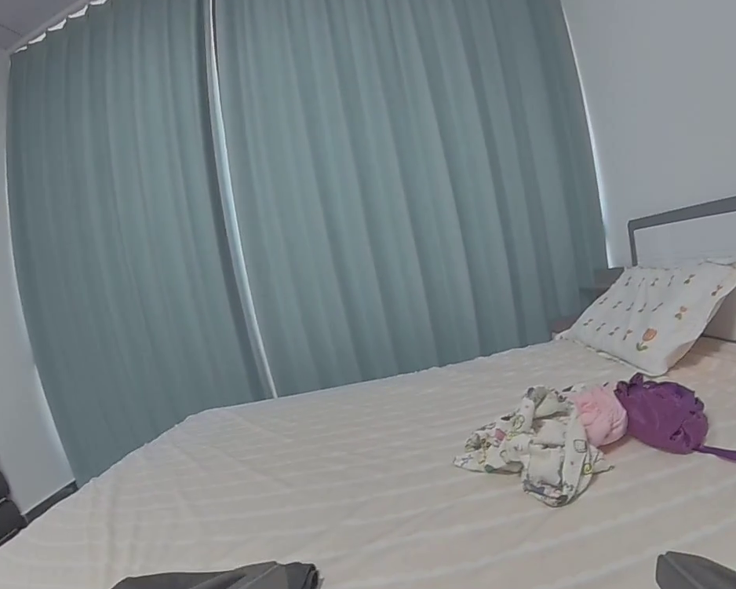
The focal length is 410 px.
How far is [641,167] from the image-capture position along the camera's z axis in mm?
1353

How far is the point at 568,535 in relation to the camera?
426 millimetres

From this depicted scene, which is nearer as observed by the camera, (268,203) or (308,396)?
(308,396)

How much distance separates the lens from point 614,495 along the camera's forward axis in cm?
47.1

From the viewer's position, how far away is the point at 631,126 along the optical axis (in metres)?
1.378

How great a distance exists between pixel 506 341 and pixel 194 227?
166.4 centimetres

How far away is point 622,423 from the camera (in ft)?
1.997

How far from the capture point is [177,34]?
205.2cm

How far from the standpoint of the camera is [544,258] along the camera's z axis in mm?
1890

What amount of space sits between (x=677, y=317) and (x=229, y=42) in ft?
7.782

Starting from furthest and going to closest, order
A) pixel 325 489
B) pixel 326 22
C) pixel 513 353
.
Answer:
1. pixel 326 22
2. pixel 513 353
3. pixel 325 489

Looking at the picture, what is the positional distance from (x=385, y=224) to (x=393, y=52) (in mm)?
869

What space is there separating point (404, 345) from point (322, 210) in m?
0.755

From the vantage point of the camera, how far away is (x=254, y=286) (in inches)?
80.47

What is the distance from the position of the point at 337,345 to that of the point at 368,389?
53.4 centimetres

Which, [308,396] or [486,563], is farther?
[308,396]

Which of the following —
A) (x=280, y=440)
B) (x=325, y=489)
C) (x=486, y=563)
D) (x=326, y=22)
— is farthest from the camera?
(x=326, y=22)

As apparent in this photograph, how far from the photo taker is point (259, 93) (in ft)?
6.576

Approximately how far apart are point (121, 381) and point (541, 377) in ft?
7.262

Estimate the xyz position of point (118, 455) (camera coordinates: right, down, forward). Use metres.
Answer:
(-1.551, 0.894, 2.215)

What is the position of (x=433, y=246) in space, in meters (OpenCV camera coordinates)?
(0.304, -0.232, 1.927)

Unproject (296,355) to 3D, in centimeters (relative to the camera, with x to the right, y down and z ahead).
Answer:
(-35.6, 29.4, 203.3)

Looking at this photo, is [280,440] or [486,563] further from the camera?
[280,440]
